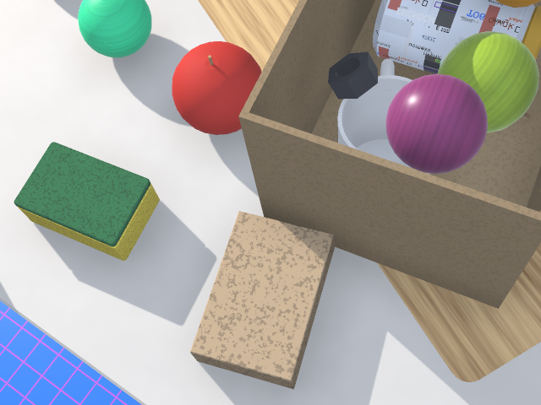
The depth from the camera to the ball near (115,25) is 666 millimeters.
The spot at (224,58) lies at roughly 621 millimeters from the camera.
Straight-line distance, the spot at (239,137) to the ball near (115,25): 147 millimeters.
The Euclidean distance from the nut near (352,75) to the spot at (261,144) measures 92 millimeters.
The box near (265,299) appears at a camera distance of 575 millimeters.
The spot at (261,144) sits 506 millimeters from the camera.
